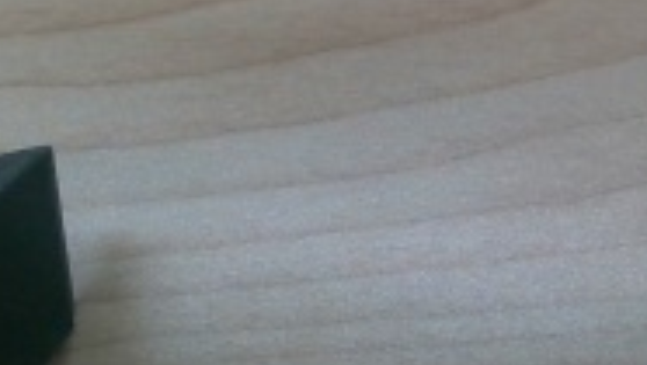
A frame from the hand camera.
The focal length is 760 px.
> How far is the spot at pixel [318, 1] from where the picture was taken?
11.7 cm
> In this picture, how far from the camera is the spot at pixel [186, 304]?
10.0 cm
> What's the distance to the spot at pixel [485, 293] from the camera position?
9.8 cm
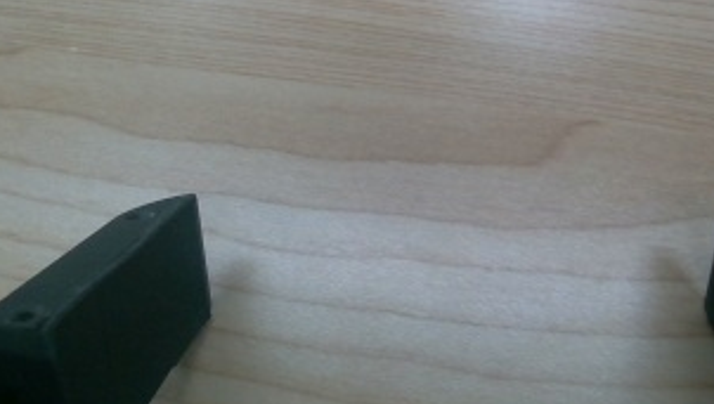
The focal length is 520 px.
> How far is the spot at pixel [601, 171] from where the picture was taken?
10.4 cm
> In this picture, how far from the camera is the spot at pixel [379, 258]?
10.1 cm
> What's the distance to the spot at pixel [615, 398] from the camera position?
8.6 cm
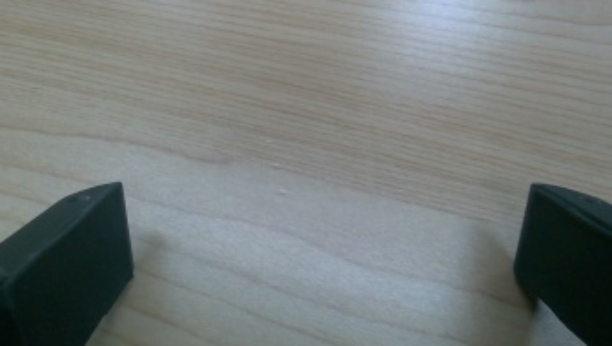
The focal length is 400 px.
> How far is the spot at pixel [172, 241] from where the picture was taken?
9.8 cm
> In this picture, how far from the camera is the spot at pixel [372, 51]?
12.8 cm
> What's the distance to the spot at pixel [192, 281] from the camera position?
9.4 cm
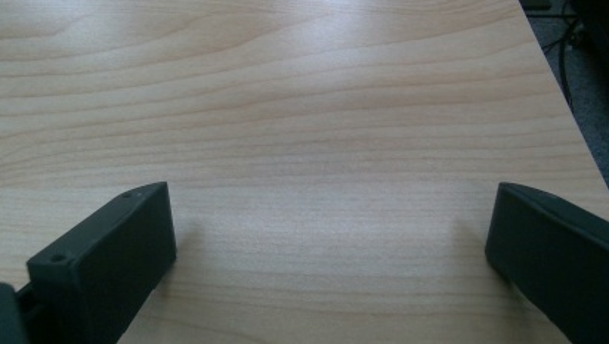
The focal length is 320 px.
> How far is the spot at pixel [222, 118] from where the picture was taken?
11.9 cm
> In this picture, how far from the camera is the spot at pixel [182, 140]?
11.4 cm
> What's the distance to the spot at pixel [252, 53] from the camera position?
13.4 cm
